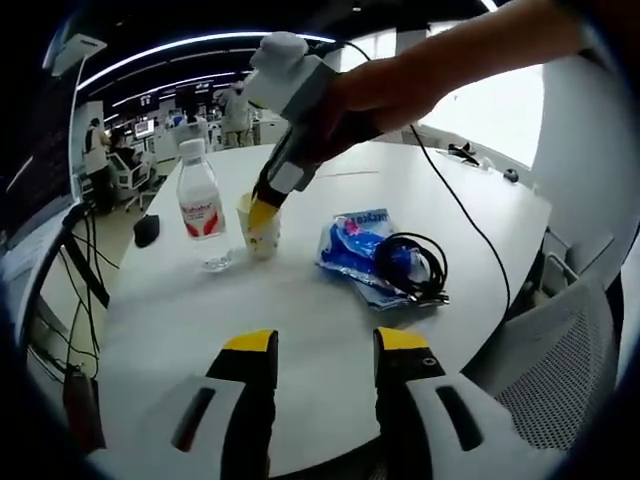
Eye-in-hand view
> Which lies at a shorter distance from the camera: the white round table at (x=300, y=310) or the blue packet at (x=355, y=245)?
The white round table.
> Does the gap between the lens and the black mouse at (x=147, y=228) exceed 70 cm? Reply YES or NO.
NO.
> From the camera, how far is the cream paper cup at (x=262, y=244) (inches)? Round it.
Approximately 11 in.
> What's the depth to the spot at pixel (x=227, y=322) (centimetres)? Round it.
Approximately 21 cm.
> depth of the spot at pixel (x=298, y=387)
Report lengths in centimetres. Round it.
Approximately 16 cm.
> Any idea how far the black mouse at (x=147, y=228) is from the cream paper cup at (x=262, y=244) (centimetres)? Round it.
Approximately 26 cm.
